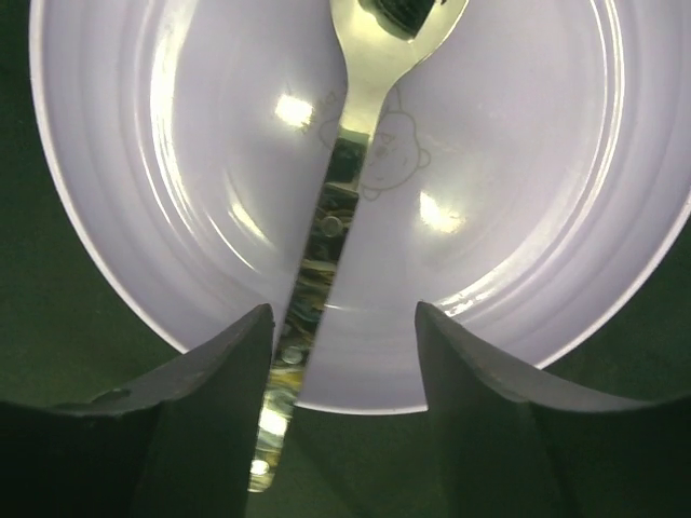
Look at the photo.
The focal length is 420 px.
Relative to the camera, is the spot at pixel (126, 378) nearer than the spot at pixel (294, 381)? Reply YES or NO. NO
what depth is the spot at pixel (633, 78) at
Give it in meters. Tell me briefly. About 0.129 meters from the camera.
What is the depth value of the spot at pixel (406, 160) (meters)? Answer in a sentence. The spot at pixel (406, 160) sits about 0.146 meters away.
